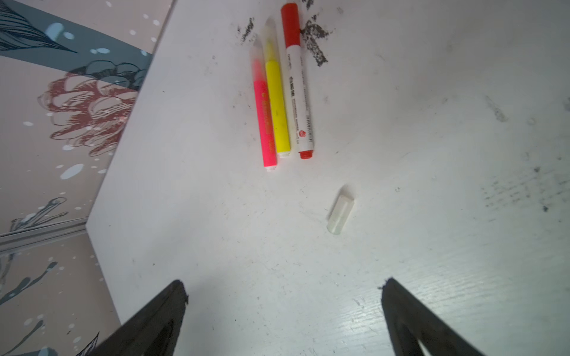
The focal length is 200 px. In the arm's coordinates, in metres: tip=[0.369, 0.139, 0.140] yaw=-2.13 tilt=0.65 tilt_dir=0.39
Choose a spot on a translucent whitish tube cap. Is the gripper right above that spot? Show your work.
Translucent whitish tube cap: pixel (345, 203)
Going straight down, the gripper lands at: (351, 217)
Error right in the picture ≈ -0.004 m
Error up in the picture ≈ 0.015 m
Picture right, in the arm's axes = (cos(yaw), sin(yaw)) = (cos(-2.13), sin(-2.13)) = (-0.531, -0.848)
Picture up, in the arm's axes = (-sin(yaw), cos(yaw)) = (0.848, -0.531)
Move = error right * picture right + error up * picture up = -0.004 * (-0.531, -0.848) + 0.015 * (0.848, -0.531) = (0.015, -0.005) m
Target = tip + move = (0.369, 0.139) + (0.015, -0.005) = (0.384, 0.134) m
Distance to move = sqrt(0.015^2 + (-0.005)^2) = 0.016 m
Lined up (within 0.02 m)? 0.016 < 0.02, so yes
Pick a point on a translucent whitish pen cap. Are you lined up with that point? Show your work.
Translucent whitish pen cap: pixel (256, 52)
Going straight down, the gripper lands at: (351, 217)
Error right in the picture ≈ -0.115 m
Error up in the picture ≈ 0.172 m
Picture right, in the arm's axes = (cos(yaw), sin(yaw)) = (cos(-2.13), sin(-2.13)) = (-0.531, -0.848)
Picture up, in the arm's axes = (-sin(yaw), cos(yaw)) = (0.848, -0.531)
Move = error right * picture right + error up * picture up = -0.115 * (-0.531, -0.848) + 0.172 * (0.848, -0.531) = (0.207, 0.006) m
Target = tip + move = (0.369, 0.139) + (0.207, 0.006) = (0.576, 0.145) m
Distance to move = sqrt(0.207^2 + 0.006^2) = 0.207 m
Lined up (within 0.02 m)? 0.207 >= 0.02, so no
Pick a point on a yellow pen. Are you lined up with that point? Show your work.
Yellow pen: pixel (270, 32)
Going straight down, the gripper lands at: (351, 217)
Error right in the picture ≈ -0.094 m
Error up in the picture ≈ 0.188 m
Picture right, in the arm's axes = (cos(yaw), sin(yaw)) = (cos(-2.13), sin(-2.13)) = (-0.531, -0.848)
Picture up, in the arm's axes = (-sin(yaw), cos(yaw)) = (0.848, -0.531)
Move = error right * picture right + error up * picture up = -0.094 * (-0.531, -0.848) + 0.188 * (0.848, -0.531) = (0.209, -0.020) m
Target = tip + move = (0.369, 0.139) + (0.209, -0.020) = (0.578, 0.119) m
Distance to move = sqrt(0.209^2 + (-0.020)^2) = 0.210 m
Lined up (within 0.02 m)? 0.210 >= 0.02, so no
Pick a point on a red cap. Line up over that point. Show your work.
Red cap: pixel (289, 11)
Going straight down, the gripper lands at: (351, 217)
Error right in the picture ≈ -0.062 m
Error up in the picture ≈ 0.193 m
Picture right, in the arm's axes = (cos(yaw), sin(yaw)) = (cos(-2.13), sin(-2.13)) = (-0.531, -0.848)
Picture up, in the arm's axes = (-sin(yaw), cos(yaw)) = (0.848, -0.531)
Move = error right * picture right + error up * picture up = -0.062 * (-0.531, -0.848) + 0.193 * (0.848, -0.531) = (0.197, -0.050) m
Target = tip + move = (0.369, 0.139) + (0.197, -0.050) = (0.566, 0.089) m
Distance to move = sqrt(0.197^2 + (-0.050)^2) = 0.203 m
Lined up before the move (within 0.02 m)? 0.203 >= 0.02, so no
